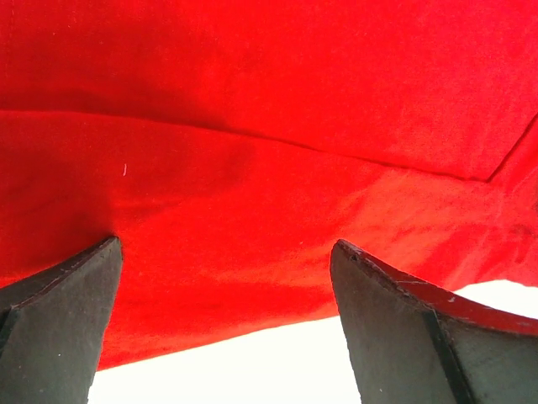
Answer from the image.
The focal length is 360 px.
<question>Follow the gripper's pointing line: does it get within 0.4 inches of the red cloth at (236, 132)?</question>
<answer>no</answer>
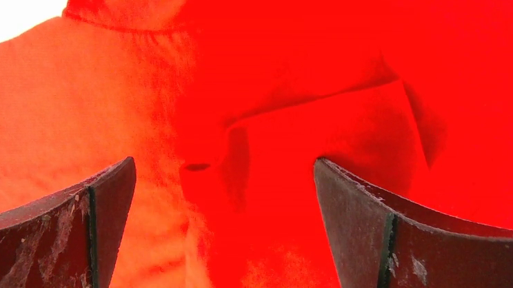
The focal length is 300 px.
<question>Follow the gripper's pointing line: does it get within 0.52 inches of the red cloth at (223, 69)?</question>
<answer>no</answer>
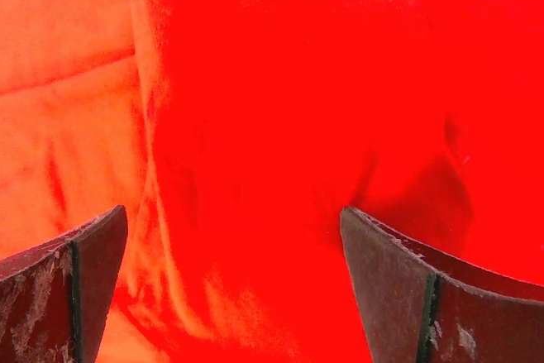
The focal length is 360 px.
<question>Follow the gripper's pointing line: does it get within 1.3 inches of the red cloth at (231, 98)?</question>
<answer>yes</answer>
